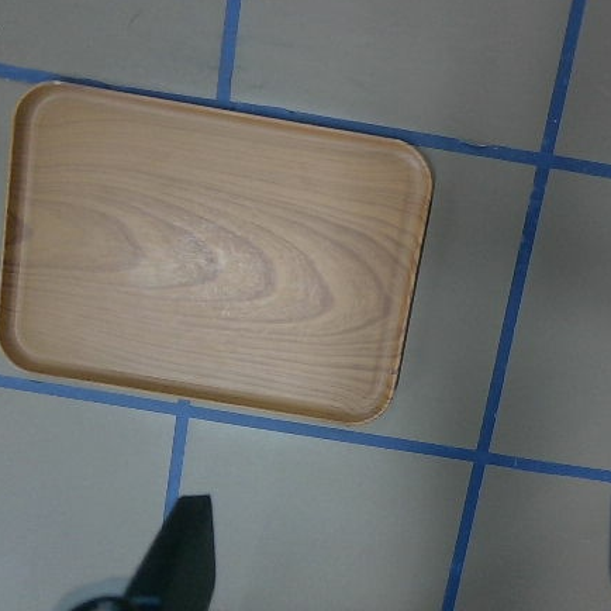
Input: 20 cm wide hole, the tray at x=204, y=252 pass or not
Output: Nope.
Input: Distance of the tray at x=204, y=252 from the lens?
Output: ~49.9 cm.
